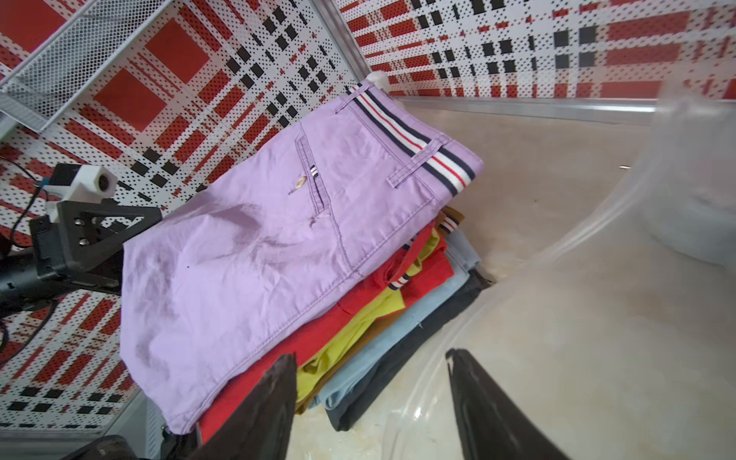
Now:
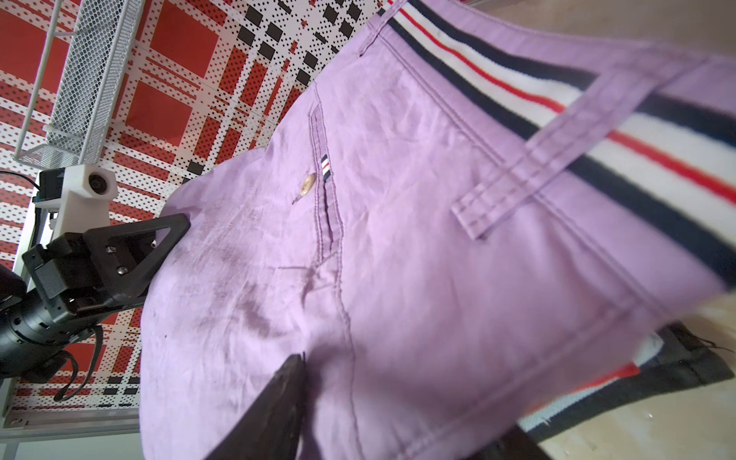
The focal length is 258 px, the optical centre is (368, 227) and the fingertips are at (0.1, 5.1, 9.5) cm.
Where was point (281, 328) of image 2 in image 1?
[296, 242]
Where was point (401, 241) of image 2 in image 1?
[365, 193]
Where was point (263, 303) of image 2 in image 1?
[278, 239]
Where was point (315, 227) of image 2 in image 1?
[311, 201]
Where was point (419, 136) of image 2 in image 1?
[371, 156]
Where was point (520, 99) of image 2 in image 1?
[410, 144]
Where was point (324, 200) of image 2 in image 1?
[315, 187]
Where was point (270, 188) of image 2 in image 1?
[263, 188]
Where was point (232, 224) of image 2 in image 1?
[234, 211]
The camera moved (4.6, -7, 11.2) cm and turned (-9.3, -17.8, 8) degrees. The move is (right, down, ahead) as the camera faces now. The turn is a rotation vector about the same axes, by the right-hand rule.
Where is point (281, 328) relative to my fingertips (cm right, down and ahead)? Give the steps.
In image 1: (296, 242)
Lens distortion: small
With the camera's turn undone = (296, 242) rotated by (9.3, 17.8, -8) degrees = (378, 204)
Shift in y = 204 - 328 = -124 px
Pixels from centre = 204 - 227 = -23 px
Depth = (focal length * move down - pixels from centre * move ahead) / shift = (258 * (-7) - (-23) * 11.2) / (-124) = (-1806 - (-257.6)) / (-124) = -1548.4 / (-124) = 12.5 cm
Right of the camera ≈ -4.2 cm
Down from the camera ≈ 4.6 cm
From the fingertips = (right, down, depth) - fingertips = (-4.2, 4.6, 12.5) - (0.1, 5.1, 9.5) = (-4.3, -0.5, 3.0) cm
Would the fingertips close on that exact spot? no
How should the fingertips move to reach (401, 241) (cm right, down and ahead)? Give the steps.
In image 1: (365, 193)
Lens distortion: small
With the camera's turn undone = (365, 193) rotated by (9.3, 17.8, -8) degrees = (441, 141)
Shift in y = 141 - 241 = -100 px
Pixels from centre = 141 - 227 = -86 px
Depth = (focal length * move down - pixels from centre * move ahead) / shift = (258 * (-7) - (-86) * 11.2) / (-100) = (-1806 - (-963.2)) / (-100) = -842.8 / (-100) = 8.4 cm
Right of the camera = (x - centre x) * depth / focal length = (401 - 368) * 8.4 / 258 = 1.1 cm
Down from the camera = (y - centre y) * depth / focal length = (241 - 227) * 8.4 / 258 = 0.5 cm
From the fingertips = (right, down, depth) - fingertips = (1.1, 0.5, 8.4) - (0.1, 5.1, 9.5) = (1.0, -4.6, -1.1) cm
Would the fingertips close on that exact spot? no
